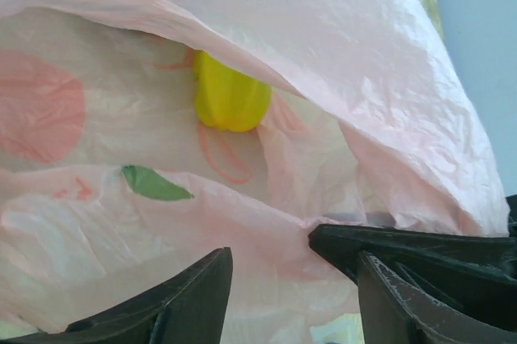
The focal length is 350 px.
Question: how far do the fingers have to go forward to get to the bag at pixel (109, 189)
A. 15mm B. 31mm C. 127mm D. 62mm
Answer: D. 62mm

Question: In which lateral direction, left or right, does the bag sit relative to the gripper?
A. right B. left
Answer: B. left

